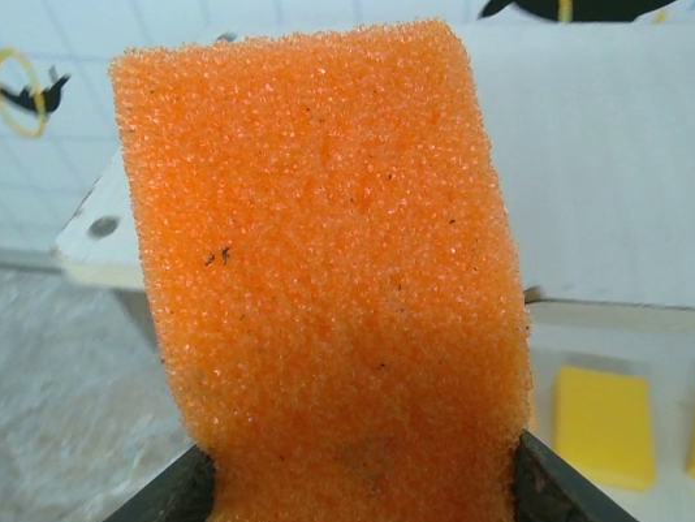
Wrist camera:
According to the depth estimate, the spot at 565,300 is 17.0 cm from the camera.
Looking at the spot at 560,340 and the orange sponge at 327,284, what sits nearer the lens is the orange sponge at 327,284.
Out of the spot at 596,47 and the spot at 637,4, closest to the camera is the spot at 596,47.
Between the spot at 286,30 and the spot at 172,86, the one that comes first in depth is the spot at 172,86.
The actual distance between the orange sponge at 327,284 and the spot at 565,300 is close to 11.4 cm.
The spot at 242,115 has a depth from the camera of 9.4 cm.
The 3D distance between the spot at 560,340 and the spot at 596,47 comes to 28.6 cm.
